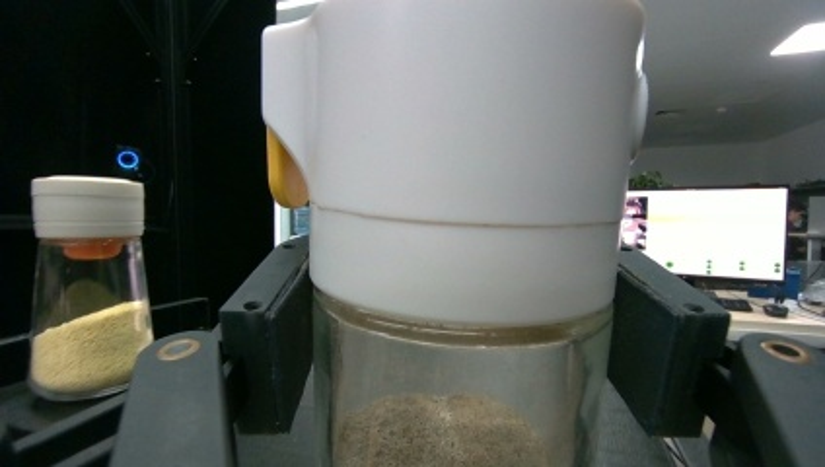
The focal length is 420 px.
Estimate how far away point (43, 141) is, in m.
1.021
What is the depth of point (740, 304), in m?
1.649
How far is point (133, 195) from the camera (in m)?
0.237
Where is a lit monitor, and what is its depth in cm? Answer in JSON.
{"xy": [705, 234], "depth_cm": 177.0}
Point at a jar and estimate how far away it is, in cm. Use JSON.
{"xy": [458, 292], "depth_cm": 5.9}
